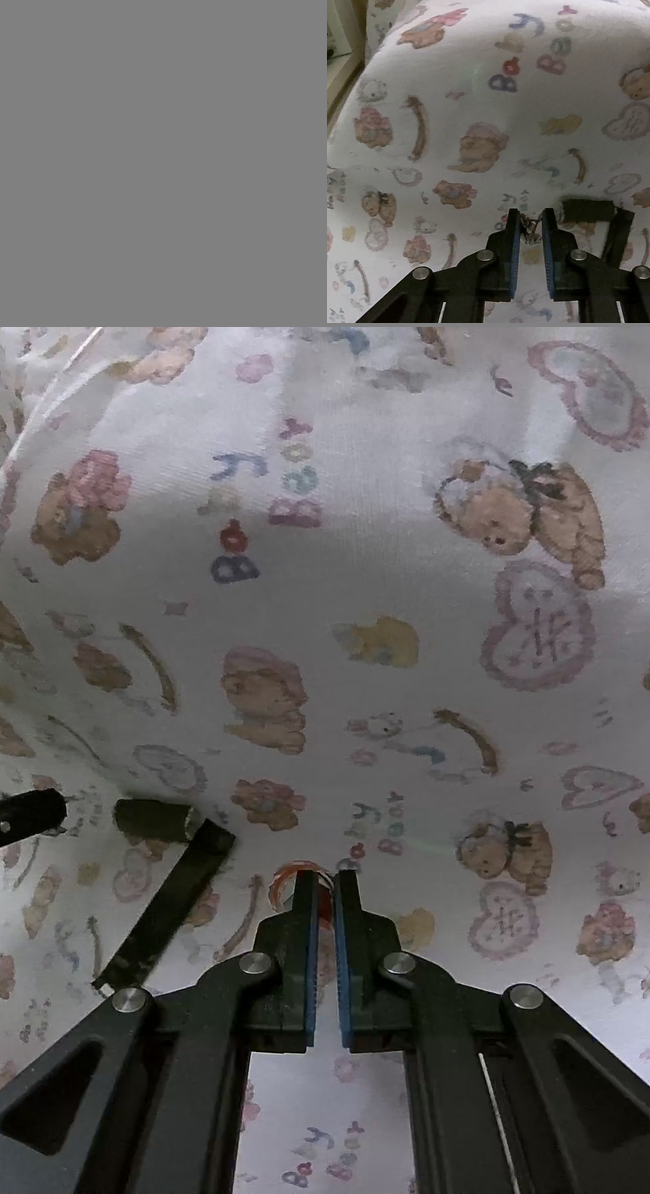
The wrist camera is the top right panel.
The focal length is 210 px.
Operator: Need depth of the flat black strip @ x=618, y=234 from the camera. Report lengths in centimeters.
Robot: Approx. 14.1 centimeters.
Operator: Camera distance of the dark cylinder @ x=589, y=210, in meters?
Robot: Approx. 0.148 meters.
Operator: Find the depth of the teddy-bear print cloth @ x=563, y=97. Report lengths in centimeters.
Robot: Approx. 7.2 centimeters.
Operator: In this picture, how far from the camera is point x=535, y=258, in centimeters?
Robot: Approx. 14.4 centimeters.
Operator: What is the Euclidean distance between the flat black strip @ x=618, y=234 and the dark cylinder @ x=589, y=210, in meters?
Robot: Approx. 0.035 meters.
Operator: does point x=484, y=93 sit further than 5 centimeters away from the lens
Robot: Yes.
